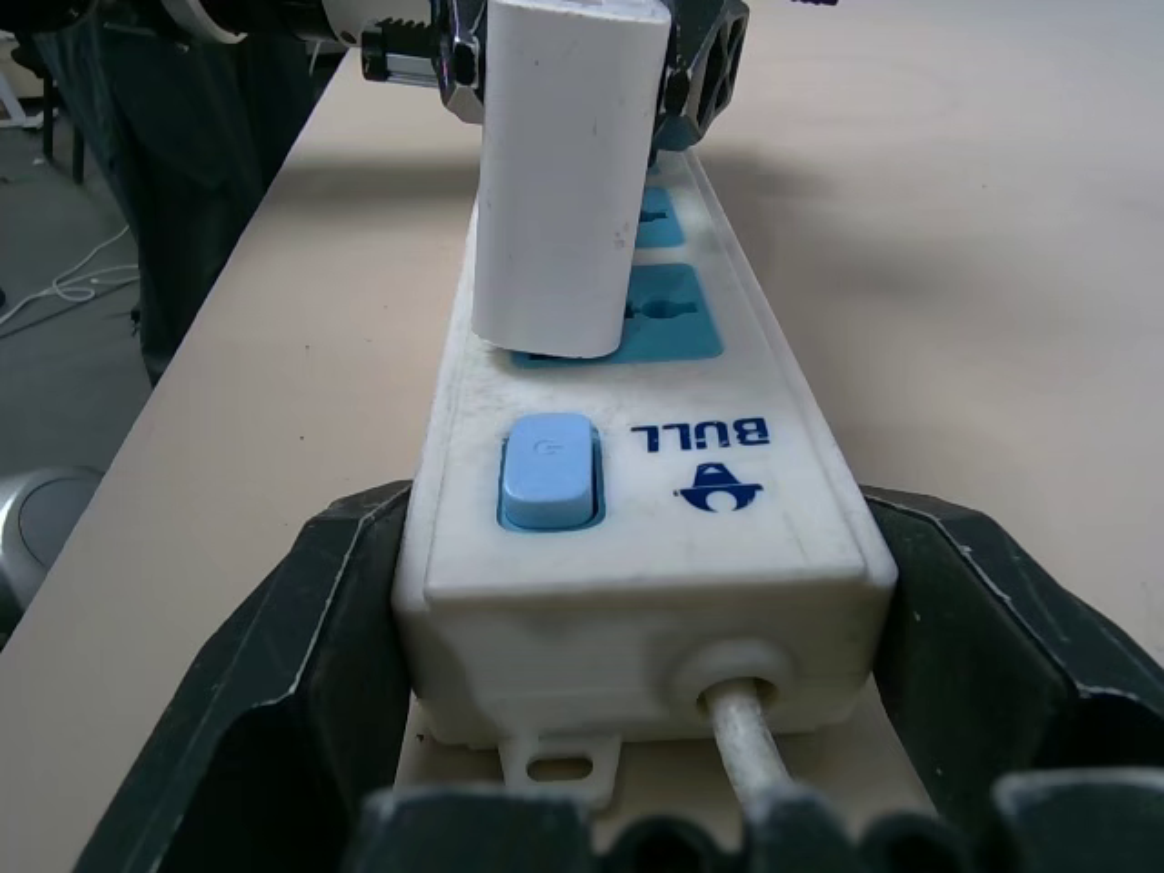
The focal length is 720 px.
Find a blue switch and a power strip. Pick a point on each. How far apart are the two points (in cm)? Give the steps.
Blue switch: at (548, 473), depth ≈ 8.1 cm
Power strip: at (644, 546), depth ≈ 7.8 cm
Gap across the image ≈ 1.3 cm
Depth gap = 8.1 − 7.8 = 0.3 cm
Distance = √(gap across the image² + depth gap²) = √(1.3² + 0.3²) = 1.3 cm
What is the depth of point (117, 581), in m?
0.117
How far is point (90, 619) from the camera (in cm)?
11.1
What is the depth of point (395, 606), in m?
0.076
